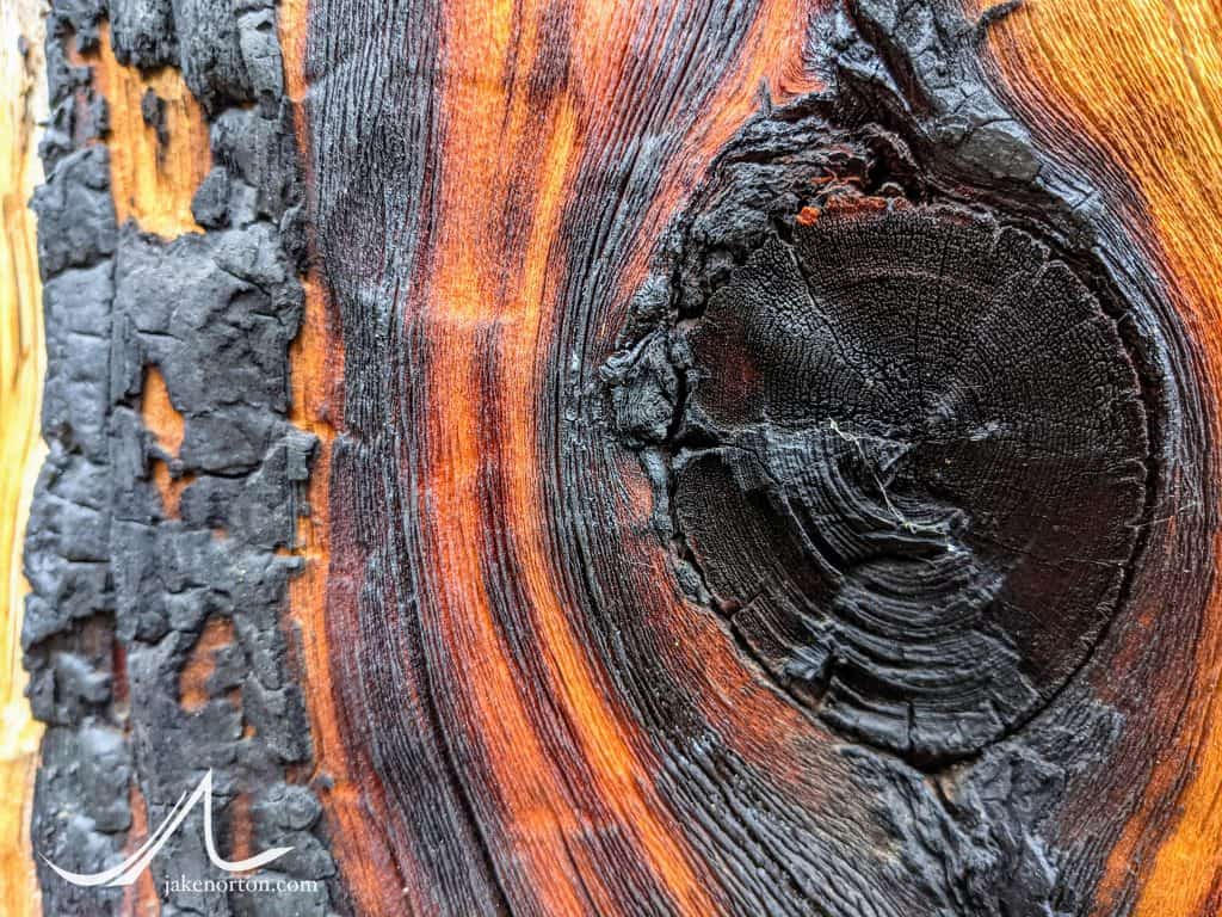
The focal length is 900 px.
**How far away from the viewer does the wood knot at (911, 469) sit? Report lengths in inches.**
Roughly 4.8 in

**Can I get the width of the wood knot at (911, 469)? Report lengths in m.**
Roughly 0.065 m

